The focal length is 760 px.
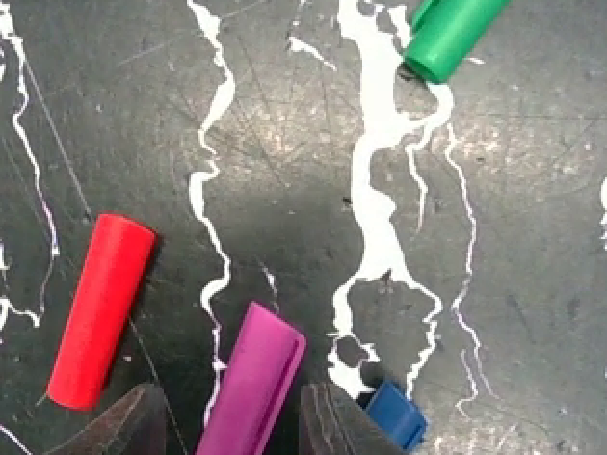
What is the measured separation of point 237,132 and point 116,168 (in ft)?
0.09

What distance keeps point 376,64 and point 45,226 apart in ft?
0.26

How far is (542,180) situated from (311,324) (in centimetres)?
5.9

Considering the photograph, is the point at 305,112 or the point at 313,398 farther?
the point at 305,112

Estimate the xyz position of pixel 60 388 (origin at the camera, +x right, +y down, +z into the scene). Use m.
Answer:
(-0.051, 0.034, 0.155)

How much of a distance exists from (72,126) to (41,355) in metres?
0.05

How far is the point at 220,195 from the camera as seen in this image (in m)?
0.17

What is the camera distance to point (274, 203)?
0.17m

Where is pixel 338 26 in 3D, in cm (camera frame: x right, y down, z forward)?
(0.7, -4.2, 16.7)

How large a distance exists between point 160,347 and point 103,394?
17 millimetres

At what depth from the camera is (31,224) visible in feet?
0.55

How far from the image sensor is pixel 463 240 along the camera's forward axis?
0.17 metres

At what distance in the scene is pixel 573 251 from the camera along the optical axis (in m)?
0.17

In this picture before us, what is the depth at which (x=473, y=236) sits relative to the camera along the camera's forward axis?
168mm

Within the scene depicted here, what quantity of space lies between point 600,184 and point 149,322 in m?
0.10

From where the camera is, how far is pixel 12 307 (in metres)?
0.17

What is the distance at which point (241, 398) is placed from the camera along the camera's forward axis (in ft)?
0.52

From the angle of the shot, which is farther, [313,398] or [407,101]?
[407,101]

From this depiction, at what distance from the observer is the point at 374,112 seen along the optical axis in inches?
6.59

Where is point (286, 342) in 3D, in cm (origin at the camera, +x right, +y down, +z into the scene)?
(-0.4, 2.4, 16.0)
